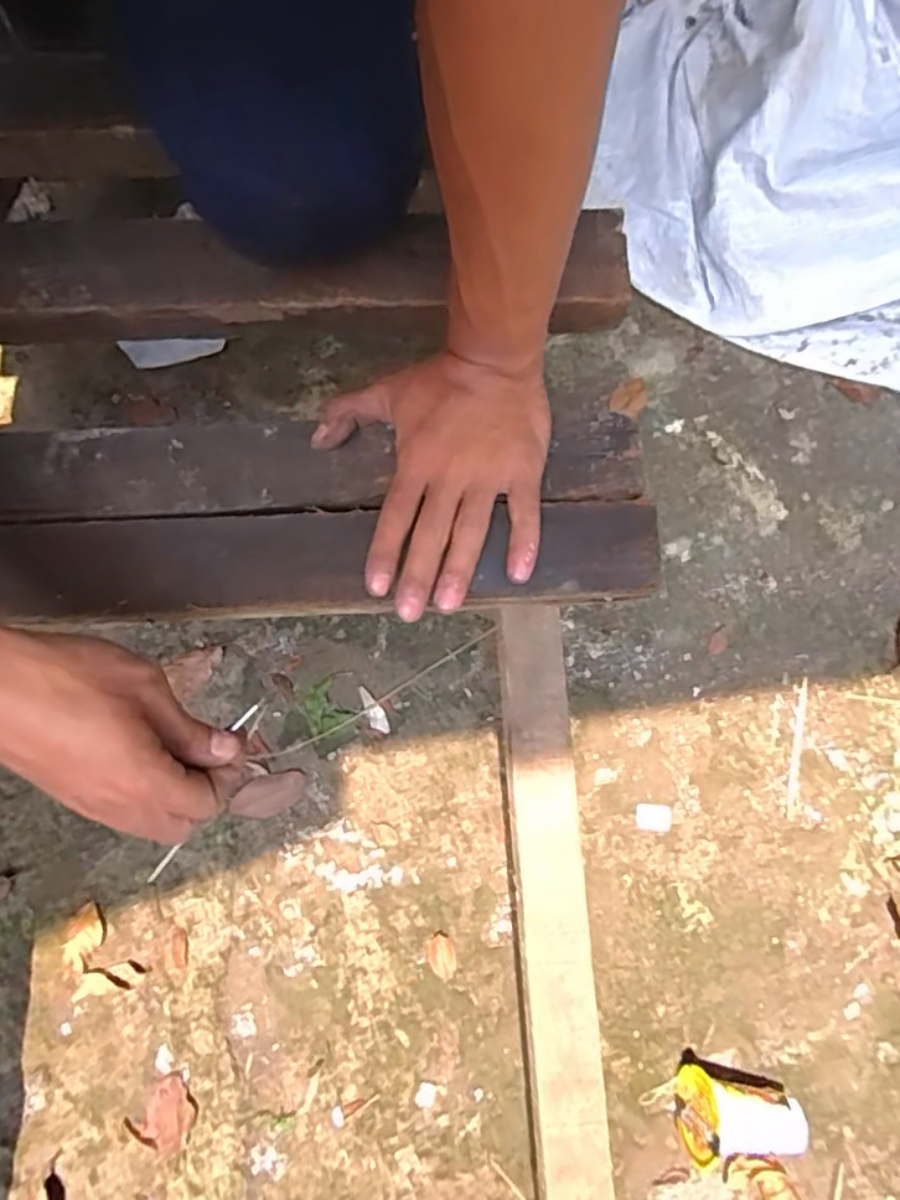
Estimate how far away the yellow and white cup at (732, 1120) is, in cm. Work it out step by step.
Endpoints: (675, 1115), (805, 1116)
Real size ≈ 11.5 cm
Size in pixels = √((805 − 675)² + (1116 − 1115)²) = 130 px
Focal length ≈ 690 px
Distance = focal length × real size ÷ size in pixels = 690 × 11.5 ÷ 130 = 61.0 cm
